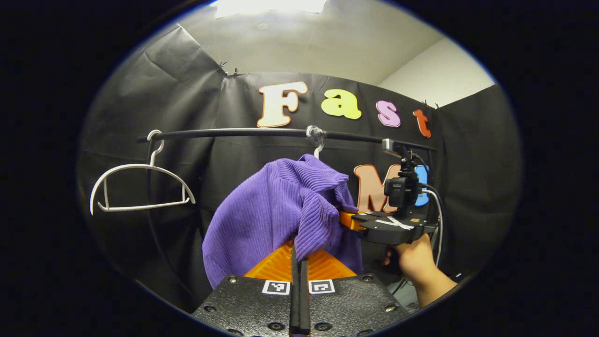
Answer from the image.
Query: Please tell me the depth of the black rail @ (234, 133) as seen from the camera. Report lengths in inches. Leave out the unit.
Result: 10.4
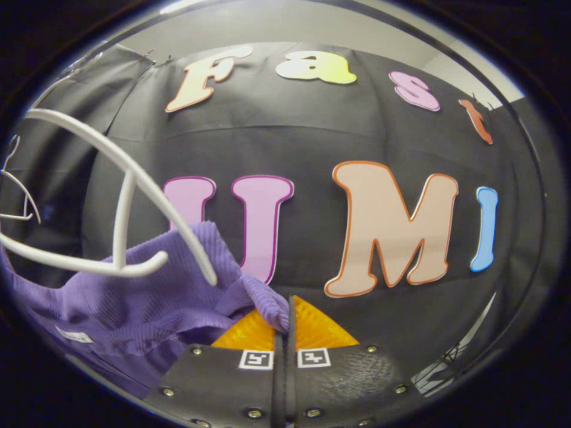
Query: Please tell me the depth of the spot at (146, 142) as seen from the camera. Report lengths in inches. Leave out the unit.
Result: 15.7
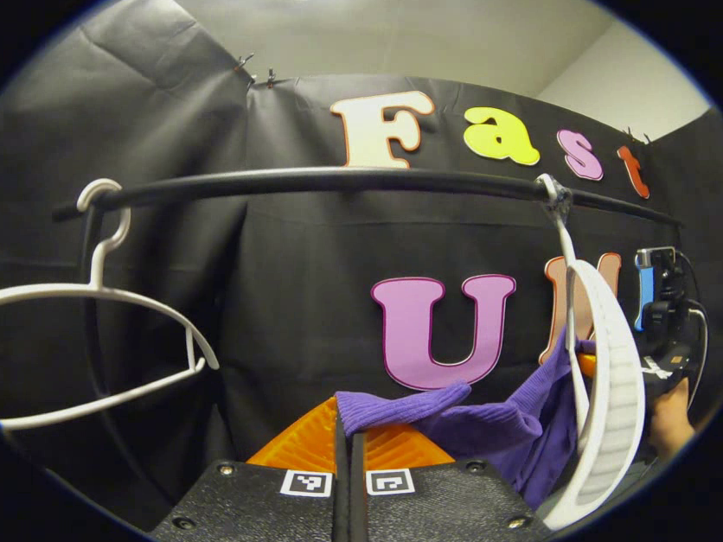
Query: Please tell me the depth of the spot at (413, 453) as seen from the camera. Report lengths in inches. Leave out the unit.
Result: 3.2
